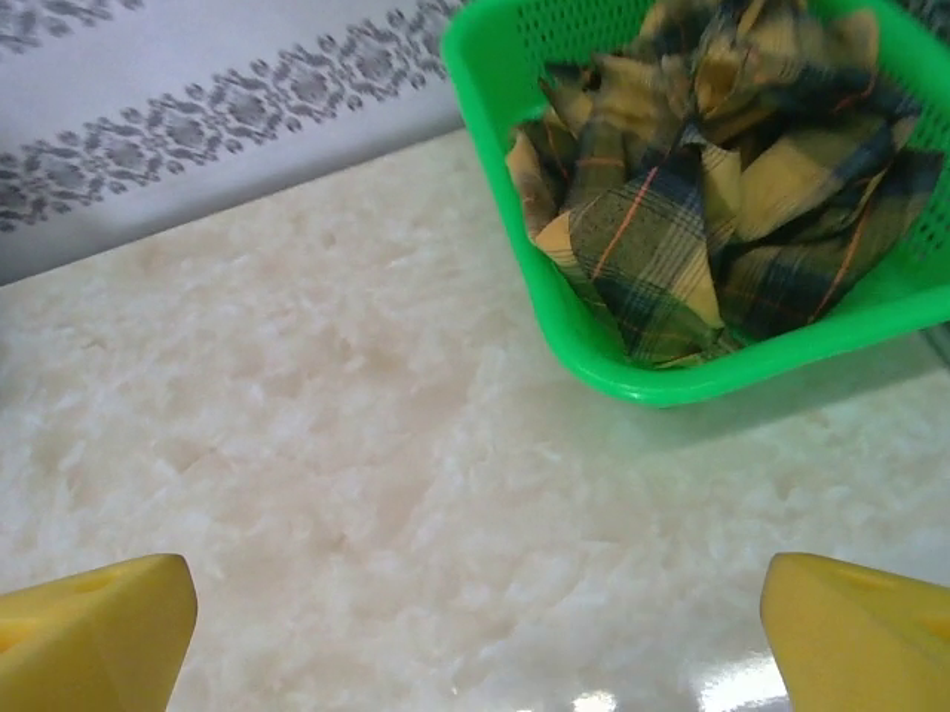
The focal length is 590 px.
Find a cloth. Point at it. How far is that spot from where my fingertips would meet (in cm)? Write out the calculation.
Where the fingertips would meet: pixel (479, 582), depth ≈ 9.3 cm
Cloth: pixel (714, 177), depth ≈ 28.9 cm
Ahead = object depth - fingertip depth = 28.9 - 9.3 = 19.6 cm
Right of the fingertips ≈ 11.9 cm
Down from the fingertips ≈ -12.8 cm
Straight-line distance = sqrt(ahead^2 + right^2 + down^2) = sqrt(19.6^2 + 11.9^2 + (-12.8)^2) = 26.3 cm
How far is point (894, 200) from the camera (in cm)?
30.8
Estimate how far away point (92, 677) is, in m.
0.070
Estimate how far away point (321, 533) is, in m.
0.377
